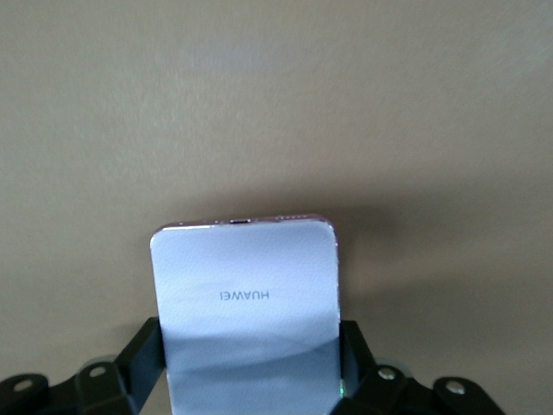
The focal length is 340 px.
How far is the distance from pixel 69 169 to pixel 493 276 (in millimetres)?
200

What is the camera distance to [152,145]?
14.9cm

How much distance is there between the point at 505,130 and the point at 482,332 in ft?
0.309

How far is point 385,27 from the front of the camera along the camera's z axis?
0.468 feet

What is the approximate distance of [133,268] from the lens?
0.155 metres

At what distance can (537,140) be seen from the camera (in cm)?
14.8

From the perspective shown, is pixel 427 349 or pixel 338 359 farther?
pixel 427 349

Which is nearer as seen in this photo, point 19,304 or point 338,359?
point 338,359

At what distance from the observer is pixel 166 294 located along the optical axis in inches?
5.32

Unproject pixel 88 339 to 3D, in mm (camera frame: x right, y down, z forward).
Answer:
(-90, 63, 160)

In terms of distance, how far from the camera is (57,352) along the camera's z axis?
0.161 m

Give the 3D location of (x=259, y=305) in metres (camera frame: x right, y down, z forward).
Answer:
(-0.007, 0.039, 0.134)

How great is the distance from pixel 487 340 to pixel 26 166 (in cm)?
22.8

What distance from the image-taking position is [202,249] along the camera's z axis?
0.434 ft

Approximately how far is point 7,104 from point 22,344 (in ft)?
0.366

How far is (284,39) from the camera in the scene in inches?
5.64

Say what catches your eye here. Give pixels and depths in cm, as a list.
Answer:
- pale lavender phone (247,313): 13.5 cm
